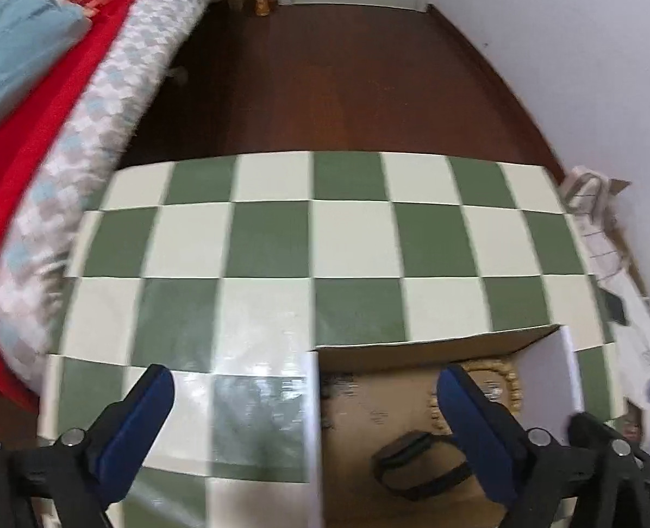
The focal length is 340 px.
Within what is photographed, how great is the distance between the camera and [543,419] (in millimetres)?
190

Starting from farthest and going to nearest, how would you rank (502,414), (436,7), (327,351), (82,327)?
1. (436,7)
2. (82,327)
3. (327,351)
4. (502,414)

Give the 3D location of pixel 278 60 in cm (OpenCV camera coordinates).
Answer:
(-18.4, -86.8, 122.1)

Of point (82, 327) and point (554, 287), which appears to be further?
point (554, 287)

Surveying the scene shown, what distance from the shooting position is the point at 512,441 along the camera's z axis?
0.067 meters

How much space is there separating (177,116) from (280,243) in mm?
1024

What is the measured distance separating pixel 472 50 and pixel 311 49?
81.0cm

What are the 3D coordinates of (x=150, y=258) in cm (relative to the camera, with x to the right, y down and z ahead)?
(-15.8, -0.6, 27.3)

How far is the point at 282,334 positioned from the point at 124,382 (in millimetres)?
137

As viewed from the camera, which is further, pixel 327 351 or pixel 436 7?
pixel 436 7

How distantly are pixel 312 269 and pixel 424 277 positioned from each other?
9.5 centimetres

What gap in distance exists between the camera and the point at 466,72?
127.5 cm

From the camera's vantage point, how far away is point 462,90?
118.7cm

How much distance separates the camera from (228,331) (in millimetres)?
247

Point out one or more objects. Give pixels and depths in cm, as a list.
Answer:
- box (416,516): 18.3 cm

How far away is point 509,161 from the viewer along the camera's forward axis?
999 millimetres

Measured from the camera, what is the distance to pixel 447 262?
0.284 meters

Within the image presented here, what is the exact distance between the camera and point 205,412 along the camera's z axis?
21.7 cm
